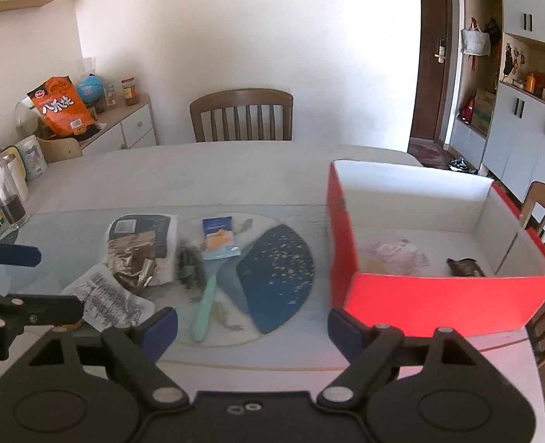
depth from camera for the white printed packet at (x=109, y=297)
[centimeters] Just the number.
28.2
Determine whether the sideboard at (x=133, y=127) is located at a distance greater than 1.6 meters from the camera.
No
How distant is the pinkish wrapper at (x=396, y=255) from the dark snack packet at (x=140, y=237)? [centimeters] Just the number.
31.0
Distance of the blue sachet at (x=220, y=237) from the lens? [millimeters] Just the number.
400
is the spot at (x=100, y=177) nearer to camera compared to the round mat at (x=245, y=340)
No
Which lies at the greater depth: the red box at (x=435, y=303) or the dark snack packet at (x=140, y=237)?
dark snack packet
